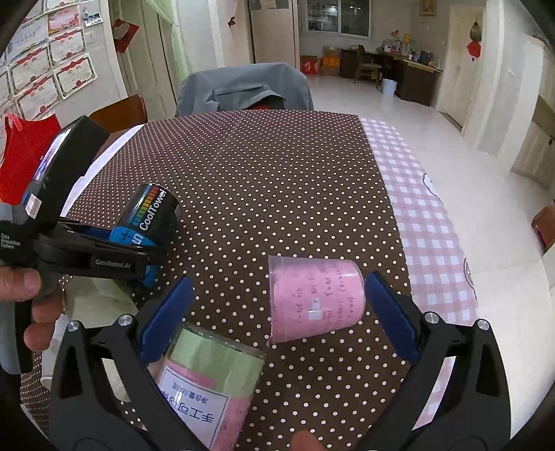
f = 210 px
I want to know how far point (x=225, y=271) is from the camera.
20.8 cm.
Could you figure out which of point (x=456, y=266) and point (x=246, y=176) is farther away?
Point (x=246, y=176), I'd say.
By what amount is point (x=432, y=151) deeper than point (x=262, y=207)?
Point (x=432, y=151) is farther by 143.1 cm.
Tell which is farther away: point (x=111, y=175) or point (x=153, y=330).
Point (x=111, y=175) is further.
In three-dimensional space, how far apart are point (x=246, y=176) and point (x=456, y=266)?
31.1 cm or so.
